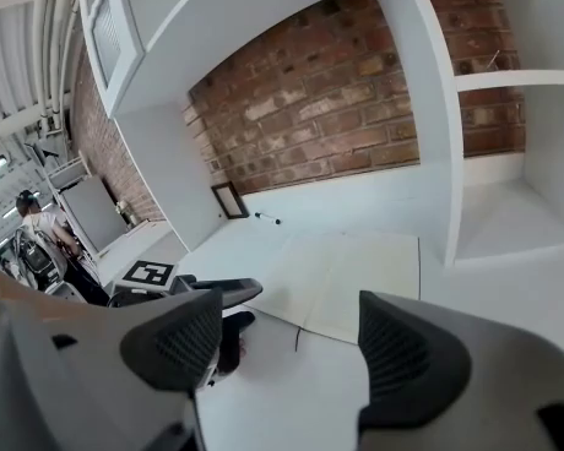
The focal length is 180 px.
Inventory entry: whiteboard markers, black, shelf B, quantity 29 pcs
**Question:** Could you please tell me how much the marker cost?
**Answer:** The photo can't show what the marker cost, so I can't tell.

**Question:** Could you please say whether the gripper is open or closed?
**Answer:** The gripper is open, with a clear gap between its two fingers.

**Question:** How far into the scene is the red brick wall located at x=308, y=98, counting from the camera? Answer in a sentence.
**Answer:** The camera sees the red brick wall located at x=308, y=98 at a depth of 44.1 centimeters.

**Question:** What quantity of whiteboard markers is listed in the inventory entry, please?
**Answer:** 29 pcs

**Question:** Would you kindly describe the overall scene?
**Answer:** A gripper with dark fingertips is held over a white desk with an open, blank notebook on it. White shelving surrounds the desk, with exposed brick behind it, and a marker and a small dark frame sit near the back. On the left, a person wearing a backpack-like rig stands in a room with pipes along the ceiling.

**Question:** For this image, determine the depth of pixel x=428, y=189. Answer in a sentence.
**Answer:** Relative to the camera, pixel x=428, y=189 sits at a depth of 31.7 centimeters.

